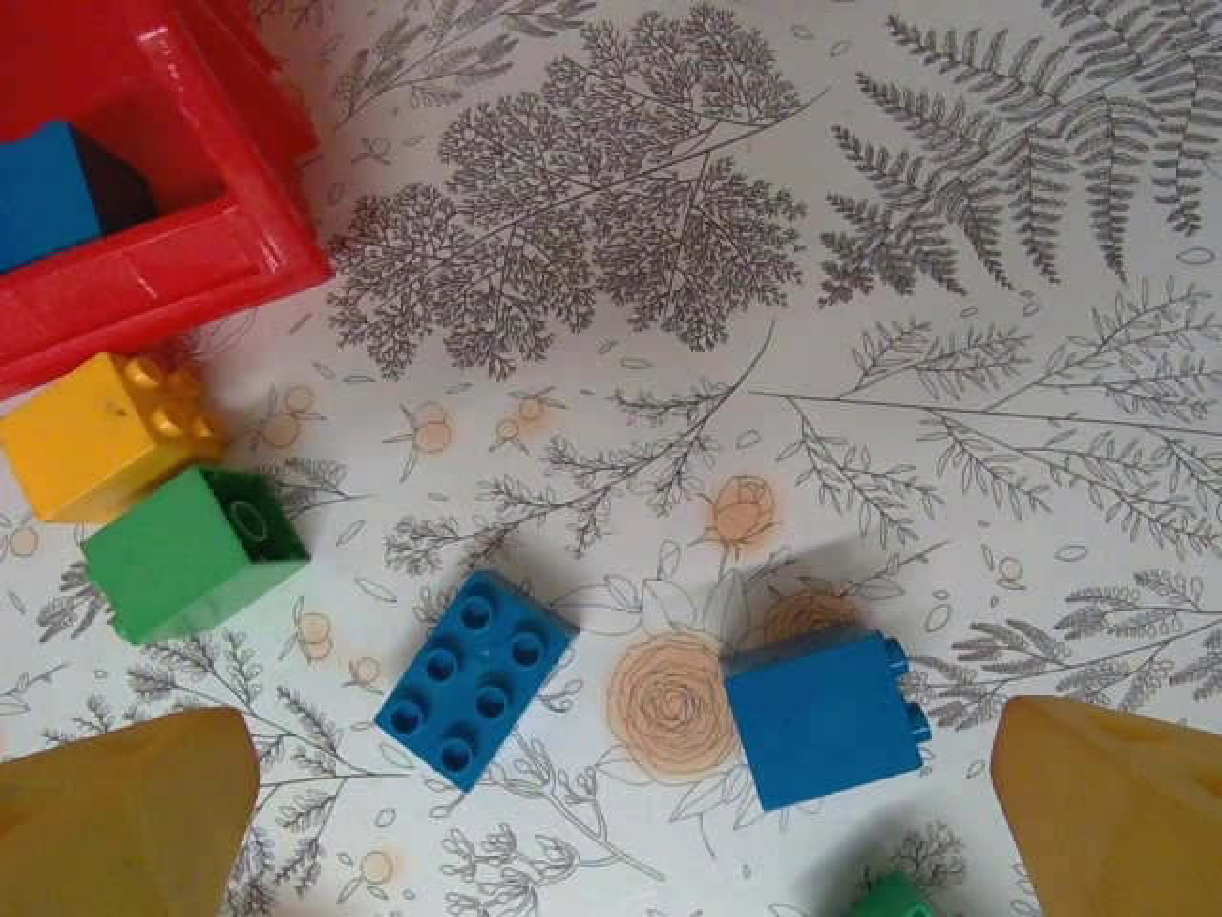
Measure longest side of the blue plastic cube brick at (482,667). In centimetres, please. Reply in plain English.
Around 4.9 centimetres long.
how wide the blue plastic cube brick at (482,667) is (centimetres)? Reply in plain English.
Approximately 3.1 centimetres.
Q: distance between the blue plastic cube brick at (482,667) and the blue lego at (69,191) (centimetres)? Reply in plain English.
Approximately 17.1 centimetres.
How far away does the blue lego at (69,191) sit from the point where this was shot (centimetres)? Reply in plain English.
20.1 centimetres.
How far apart are the yellow lego at (121,425) and the green lego at (210,543) in real space, point to point (centimetres)? Reply in plain English.
About 4.2 centimetres, straight-line.
